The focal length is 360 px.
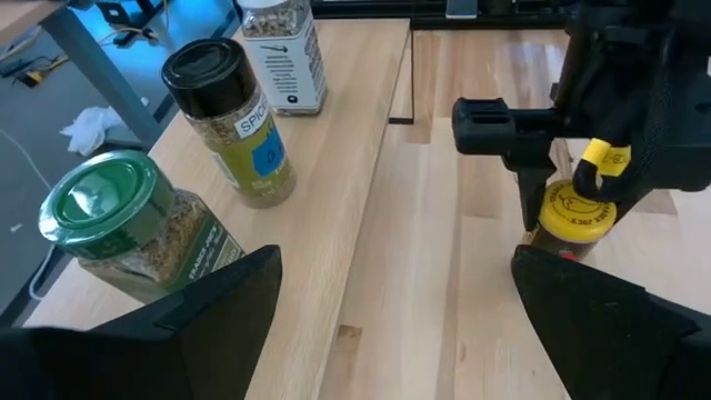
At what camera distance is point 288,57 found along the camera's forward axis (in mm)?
263

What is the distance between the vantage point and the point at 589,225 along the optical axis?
9.83 inches

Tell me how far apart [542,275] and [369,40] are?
1.123 feet

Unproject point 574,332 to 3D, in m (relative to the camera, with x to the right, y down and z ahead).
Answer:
(0.048, 0.029, 0.080)

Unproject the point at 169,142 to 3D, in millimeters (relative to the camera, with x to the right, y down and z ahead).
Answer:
(-165, -52, 311)

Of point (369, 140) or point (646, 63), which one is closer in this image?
point (646, 63)

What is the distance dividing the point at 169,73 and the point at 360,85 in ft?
0.600

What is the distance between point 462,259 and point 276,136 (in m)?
0.241

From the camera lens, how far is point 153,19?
265.9cm

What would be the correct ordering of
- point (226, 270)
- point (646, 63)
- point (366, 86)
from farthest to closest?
point (366, 86) > point (646, 63) > point (226, 270)

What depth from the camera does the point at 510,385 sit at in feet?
0.994

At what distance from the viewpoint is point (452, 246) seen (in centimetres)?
38.8

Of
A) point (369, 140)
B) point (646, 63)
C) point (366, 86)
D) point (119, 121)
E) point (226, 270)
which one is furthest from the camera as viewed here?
point (119, 121)

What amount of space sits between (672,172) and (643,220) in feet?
0.877

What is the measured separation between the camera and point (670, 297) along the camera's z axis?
0.329 meters

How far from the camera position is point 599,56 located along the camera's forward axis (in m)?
0.192

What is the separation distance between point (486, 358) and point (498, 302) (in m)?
0.055

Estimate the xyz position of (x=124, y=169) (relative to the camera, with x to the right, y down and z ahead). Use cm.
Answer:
(-9.0, -1.3, 13.7)

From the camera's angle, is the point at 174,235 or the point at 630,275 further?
the point at 630,275

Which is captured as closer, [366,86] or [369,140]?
[369,140]

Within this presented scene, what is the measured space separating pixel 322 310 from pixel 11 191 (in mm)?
2159

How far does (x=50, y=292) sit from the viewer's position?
235 millimetres

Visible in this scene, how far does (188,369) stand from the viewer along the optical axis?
0.060 meters
